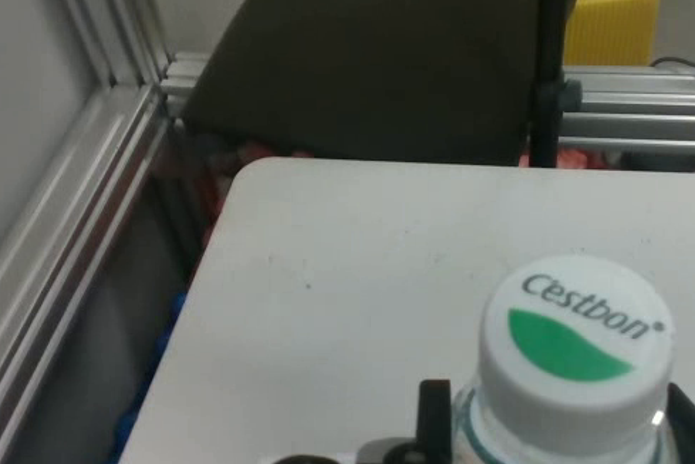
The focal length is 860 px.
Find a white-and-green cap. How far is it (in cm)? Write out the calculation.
Location: (577, 328)
Edges: (572, 453), (581, 257)
Span in pixels = √((581 - 572)² + (453 - 257)²) = 196 px
Real span ≈ 3.7 cm
Distance = focal length · real span / span in pixels = 860 · 3.7 / 196 = 16.2 cm
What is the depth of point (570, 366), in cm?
14.6
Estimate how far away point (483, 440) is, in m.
0.160
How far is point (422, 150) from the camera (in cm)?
73.6
